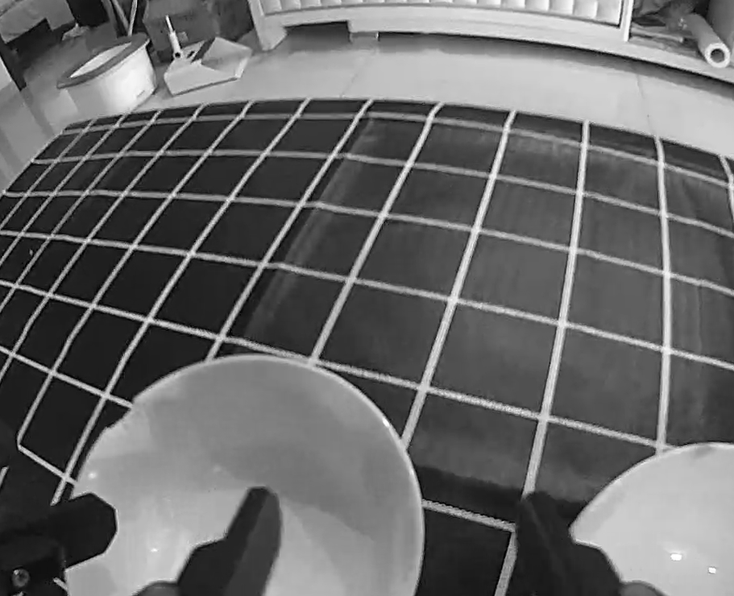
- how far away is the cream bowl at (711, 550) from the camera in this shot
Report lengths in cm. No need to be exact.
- 11 cm
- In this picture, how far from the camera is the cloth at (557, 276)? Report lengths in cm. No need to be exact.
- 21 cm
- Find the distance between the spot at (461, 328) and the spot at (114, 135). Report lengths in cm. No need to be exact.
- 36 cm
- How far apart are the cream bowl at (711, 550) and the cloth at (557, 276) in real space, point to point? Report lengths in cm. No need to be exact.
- 14 cm
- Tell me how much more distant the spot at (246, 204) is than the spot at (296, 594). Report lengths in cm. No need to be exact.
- 14 cm
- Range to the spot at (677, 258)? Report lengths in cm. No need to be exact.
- 21 cm
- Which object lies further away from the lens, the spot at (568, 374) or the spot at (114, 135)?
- The spot at (114, 135)
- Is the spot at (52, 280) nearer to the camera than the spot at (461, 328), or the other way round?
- The spot at (461, 328)
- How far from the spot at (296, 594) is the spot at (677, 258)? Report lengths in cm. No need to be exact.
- 23 cm
